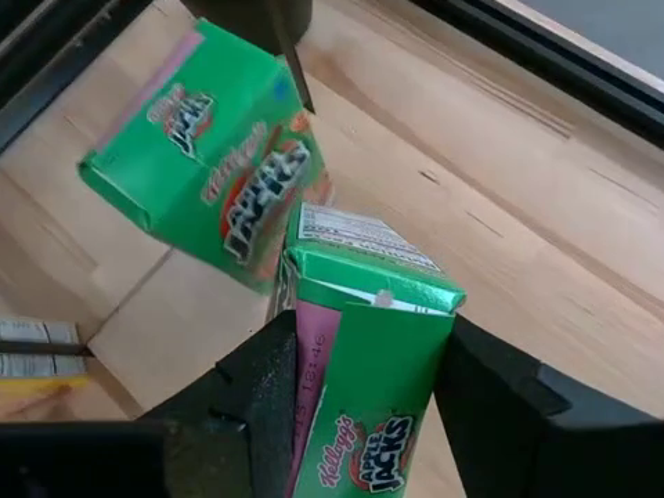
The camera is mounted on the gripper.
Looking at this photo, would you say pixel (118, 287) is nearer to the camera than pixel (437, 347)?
Nope
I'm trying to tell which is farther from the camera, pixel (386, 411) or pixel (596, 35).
Pixel (596, 35)
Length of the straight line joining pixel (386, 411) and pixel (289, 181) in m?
0.125 m
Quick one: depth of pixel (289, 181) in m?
0.197 m
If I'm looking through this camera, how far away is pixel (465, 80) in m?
0.323 m
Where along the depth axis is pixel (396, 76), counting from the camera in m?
0.332 m
